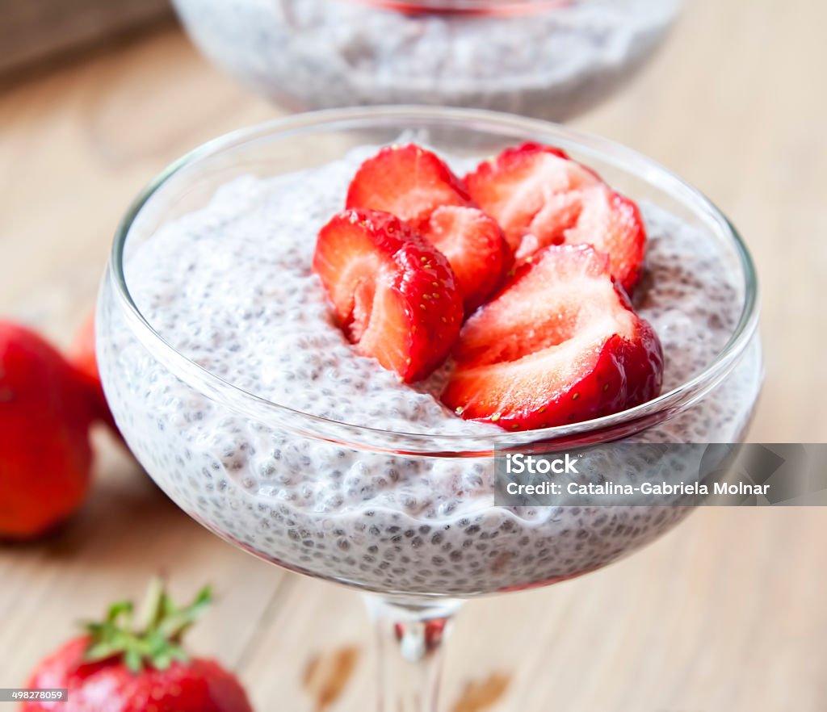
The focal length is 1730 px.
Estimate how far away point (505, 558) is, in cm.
22.7
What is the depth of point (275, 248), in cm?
25.7
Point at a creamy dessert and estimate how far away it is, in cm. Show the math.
Position in the image: (316, 371)
Endpoints: (98, 357), (733, 441)
Apparent span = sqrt((733 - 98)^2 + (441 - 357)^2) = 641 px
True span: about 8.6 cm
Depth = focal length * true span / apparent span = 1730 * 8.6 / 641 = 23.2 cm
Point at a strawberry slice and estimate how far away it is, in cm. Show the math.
Position in the image: (554, 347)
Endpoints: (443, 392), (639, 317)
Apparent span = sqrt((639 - 443)^2 + (392 - 317)^2) = 210 px
True span: about 2.8 cm
Depth = focal length * true span / apparent span = 1730 * 2.8 / 210 = 23.1 cm
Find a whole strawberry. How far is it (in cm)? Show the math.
Position in the image: (139, 665)
Endpoints: (35, 670), (232, 673)
Apparent span = sqrt((232 - 35)^2 + (673 - 670)^2) = 197 px
True span: about 3.2 cm
Depth = focal length * true span / apparent span = 1730 * 3.2 / 197 = 28.1 cm
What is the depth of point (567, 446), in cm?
21.8
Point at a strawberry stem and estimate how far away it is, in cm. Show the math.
Position in the image: (145, 631)
Endpoints: (84, 655), (210, 603)
Apparent span = sqrt((210 - 84)^2 + (655 - 603)^2) = 136 px
True span: about 2.3 cm
Depth = focal length * true span / apparent span = 1730 * 2.3 / 136 = 29.3 cm
